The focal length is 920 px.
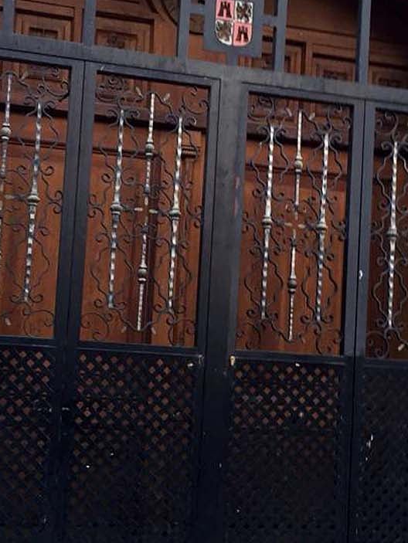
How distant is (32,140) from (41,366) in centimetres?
120

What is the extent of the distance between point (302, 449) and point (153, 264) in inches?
47.2

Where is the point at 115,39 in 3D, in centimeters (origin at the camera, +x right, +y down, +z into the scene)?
(-49, -127, 511)

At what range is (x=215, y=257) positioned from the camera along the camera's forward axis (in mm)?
4389

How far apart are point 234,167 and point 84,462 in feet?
5.12

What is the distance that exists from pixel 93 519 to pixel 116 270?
1295 mm

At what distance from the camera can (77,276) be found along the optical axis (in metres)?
4.23

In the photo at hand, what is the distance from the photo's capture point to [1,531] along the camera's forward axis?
4.04m

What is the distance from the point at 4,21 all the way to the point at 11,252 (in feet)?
3.62

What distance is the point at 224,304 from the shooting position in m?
4.38

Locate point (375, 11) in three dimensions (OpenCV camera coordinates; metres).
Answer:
(1.01, -1.52, 5.43)

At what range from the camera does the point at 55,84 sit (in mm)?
4768

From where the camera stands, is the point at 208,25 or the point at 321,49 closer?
the point at 208,25

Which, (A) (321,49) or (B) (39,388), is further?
(A) (321,49)

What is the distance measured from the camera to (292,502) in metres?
4.37

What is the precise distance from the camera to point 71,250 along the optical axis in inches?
167

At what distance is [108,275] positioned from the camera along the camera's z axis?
464cm

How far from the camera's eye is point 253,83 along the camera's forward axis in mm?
4509

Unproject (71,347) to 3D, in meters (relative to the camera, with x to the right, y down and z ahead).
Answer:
(-0.60, 0.34, 4.17)

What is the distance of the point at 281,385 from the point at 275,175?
1.21m

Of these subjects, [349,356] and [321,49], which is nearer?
[349,356]
